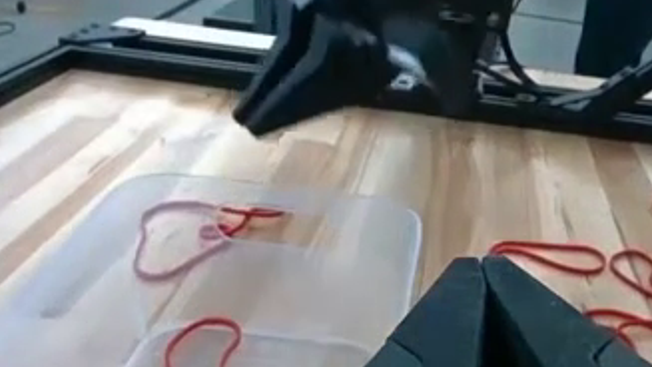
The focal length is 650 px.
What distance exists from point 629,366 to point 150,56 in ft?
2.09

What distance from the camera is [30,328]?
34.2 centimetres

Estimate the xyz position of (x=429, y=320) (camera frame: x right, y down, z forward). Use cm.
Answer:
(1.3, 1.7, 7.8)

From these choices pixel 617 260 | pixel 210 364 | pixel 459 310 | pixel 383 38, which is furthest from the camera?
pixel 617 260

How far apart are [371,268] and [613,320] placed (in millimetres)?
144

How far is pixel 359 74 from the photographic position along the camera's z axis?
0.36 metres

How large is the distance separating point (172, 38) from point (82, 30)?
8.7 centimetres

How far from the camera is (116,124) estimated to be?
55.6cm

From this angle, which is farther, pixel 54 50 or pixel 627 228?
pixel 54 50

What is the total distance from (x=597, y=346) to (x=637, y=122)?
0.57 metres

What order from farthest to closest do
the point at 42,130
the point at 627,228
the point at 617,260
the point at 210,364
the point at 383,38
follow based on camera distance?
the point at 42,130 → the point at 627,228 → the point at 617,260 → the point at 383,38 → the point at 210,364

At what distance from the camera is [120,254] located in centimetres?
39.9

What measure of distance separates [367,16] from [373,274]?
0.489ft

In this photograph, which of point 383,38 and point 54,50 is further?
point 54,50

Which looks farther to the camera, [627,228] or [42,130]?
[42,130]

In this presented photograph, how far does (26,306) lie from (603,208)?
37.6 cm

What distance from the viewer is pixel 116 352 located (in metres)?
0.33

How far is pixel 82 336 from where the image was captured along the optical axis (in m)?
0.34

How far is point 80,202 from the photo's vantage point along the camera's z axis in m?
0.45

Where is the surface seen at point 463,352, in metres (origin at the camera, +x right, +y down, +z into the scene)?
(0.015, 0.018, 0.069)

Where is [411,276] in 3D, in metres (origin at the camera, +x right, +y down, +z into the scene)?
(0.053, 0.056, 0.385)

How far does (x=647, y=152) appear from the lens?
1.807ft

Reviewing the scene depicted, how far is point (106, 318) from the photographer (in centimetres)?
34.9
